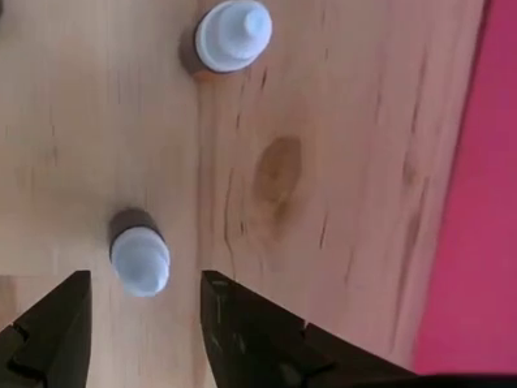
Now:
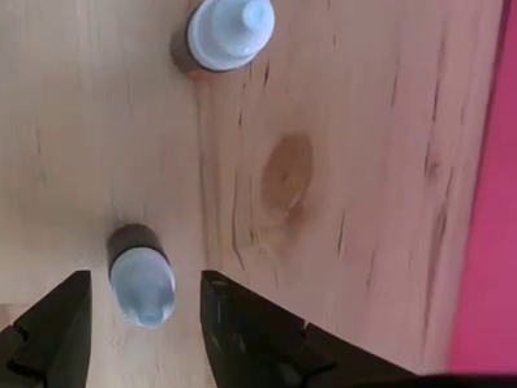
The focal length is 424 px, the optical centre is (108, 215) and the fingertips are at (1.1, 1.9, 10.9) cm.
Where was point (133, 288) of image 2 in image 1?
[132, 263]
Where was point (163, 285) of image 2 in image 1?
[159, 261]
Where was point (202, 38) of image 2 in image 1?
[208, 42]
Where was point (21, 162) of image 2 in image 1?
[35, 145]
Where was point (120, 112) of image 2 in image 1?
[129, 105]
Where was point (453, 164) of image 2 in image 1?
[428, 174]
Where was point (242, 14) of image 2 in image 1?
[244, 23]
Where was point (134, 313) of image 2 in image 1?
[132, 283]
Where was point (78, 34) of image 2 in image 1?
[96, 30]
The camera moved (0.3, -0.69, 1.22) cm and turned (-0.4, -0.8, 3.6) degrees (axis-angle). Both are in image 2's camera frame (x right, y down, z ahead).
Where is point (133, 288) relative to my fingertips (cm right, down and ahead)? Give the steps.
In image 1: (132, 263)
Lens distortion: small
With the camera's turn undone = (132, 263) rotated by (0.4, 0.8, -3.6) degrees = (141, 258)
Disparity in y = 258 - 288 = -30 px
Pixels from centre = 258 - 215 = 43 px
Depth = (focal length * move down - pixels from centre * move ahead) / disparity = (424 * (-0.69) - 43 * 1.22) / (-30) = (-292.56 - 52.46) / (-30) = -345.02 / (-30) = 11.5 cm
Right of the camera = (x - centre x) * depth / focal length = (133 - 108) * 11.5 / 424 = 0.7 cm
Down from the camera = (y - centre y) * depth / focal length = (288 - 215) * 11.5 / 424 = 2.0 cm
Offset = (right, down, depth) - fingertips = (0.7, 2.0, 11.5) - (1.1, 1.9, 10.9) = (-0.4, 0.1, 0.6) cm
Between the fingers? maybe
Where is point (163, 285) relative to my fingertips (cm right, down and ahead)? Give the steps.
In image 1: (159, 261)
Lens distortion: small
With the camera's turn undone = (159, 261) rotated by (0.4, 0.8, -3.6) degrees = (168, 255)
Disparity in y = 255 - 285 = -30 px
Pixels from centre = 255 - 215 = 40 px
Depth = (focal length * move down - pixels from centre * move ahead) / disparity = (424 * (-0.69) - 40 * 1.22) / (-30) = (-292.56 - 48.8) / (-30) = -341.36 / (-30) = 11.4 cm
Right of the camera = (x - centre x) * depth / focal length = (163 - 108) * 11.4 / 424 = 1.5 cm
Down from the camera = (y - centre y) * depth / focal length = (285 - 215) * 11.4 / 424 = 1.9 cm
Offset = (right, down, depth) - fingertips = (1.5, 1.9, 11.4) - (1.1, 1.9, 10.9) = (0.4, 0.0, 0.5) cm
Between the fingers? yes
